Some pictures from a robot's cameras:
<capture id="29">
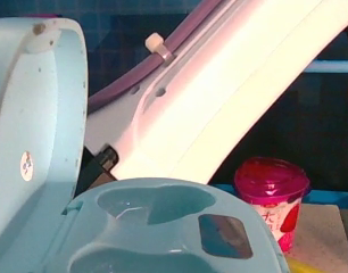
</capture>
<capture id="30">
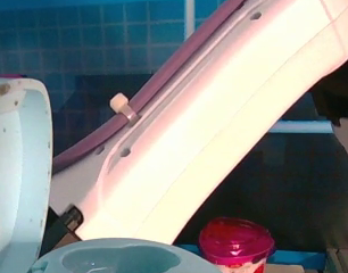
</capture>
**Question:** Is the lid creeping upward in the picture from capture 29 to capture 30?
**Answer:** no

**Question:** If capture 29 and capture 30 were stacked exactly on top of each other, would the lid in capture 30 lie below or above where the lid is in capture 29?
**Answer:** below

